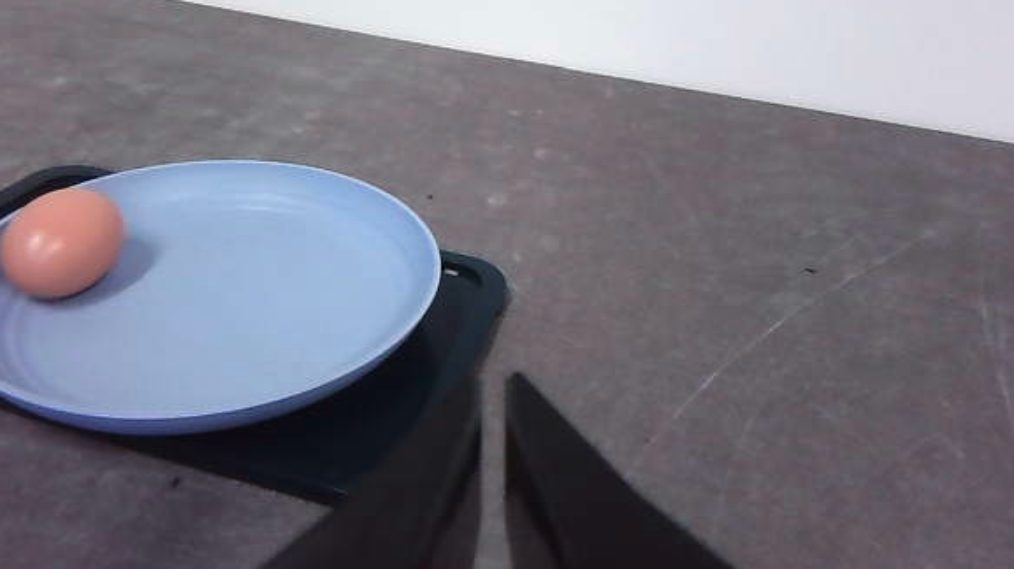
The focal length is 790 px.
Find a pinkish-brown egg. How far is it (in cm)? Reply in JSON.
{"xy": [62, 241], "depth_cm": 33.2}
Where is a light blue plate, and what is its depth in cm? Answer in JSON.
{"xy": [266, 281], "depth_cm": 37.4}
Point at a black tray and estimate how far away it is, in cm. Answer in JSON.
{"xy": [311, 452], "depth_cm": 29.2}
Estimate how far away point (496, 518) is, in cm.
28.2
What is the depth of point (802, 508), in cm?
30.3
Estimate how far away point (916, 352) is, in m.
0.399
